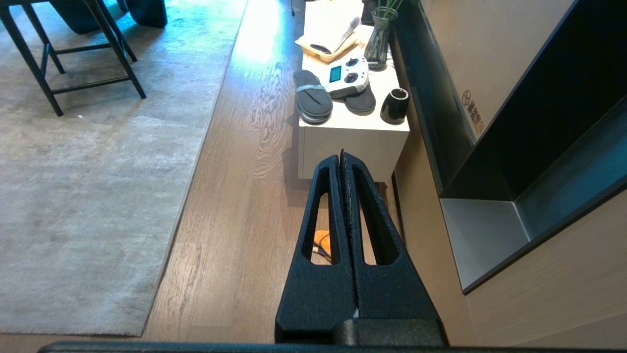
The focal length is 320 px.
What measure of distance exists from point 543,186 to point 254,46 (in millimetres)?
1797

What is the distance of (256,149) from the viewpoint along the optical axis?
1.53 metres

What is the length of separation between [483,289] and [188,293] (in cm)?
93.6

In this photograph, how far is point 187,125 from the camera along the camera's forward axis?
159.9cm

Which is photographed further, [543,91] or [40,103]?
[40,103]

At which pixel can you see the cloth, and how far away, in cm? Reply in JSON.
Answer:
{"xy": [322, 242], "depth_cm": 125.6}

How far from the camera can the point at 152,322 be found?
1.04m

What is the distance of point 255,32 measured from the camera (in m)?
2.18

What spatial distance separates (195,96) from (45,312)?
3.813ft

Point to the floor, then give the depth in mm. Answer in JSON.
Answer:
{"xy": [229, 235], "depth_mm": 1253}

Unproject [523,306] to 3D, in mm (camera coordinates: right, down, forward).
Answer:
(453, 280, 662)

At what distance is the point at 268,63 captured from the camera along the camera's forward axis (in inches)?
77.62

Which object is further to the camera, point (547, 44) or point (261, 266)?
point (261, 266)

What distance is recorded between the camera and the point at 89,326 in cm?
101.3

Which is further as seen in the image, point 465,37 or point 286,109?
point 286,109

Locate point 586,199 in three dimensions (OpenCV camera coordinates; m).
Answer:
(0.701, 0.061, 0.788)

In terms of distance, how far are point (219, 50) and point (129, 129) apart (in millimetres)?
800

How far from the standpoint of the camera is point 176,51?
1981mm

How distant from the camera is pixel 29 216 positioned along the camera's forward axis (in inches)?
49.03
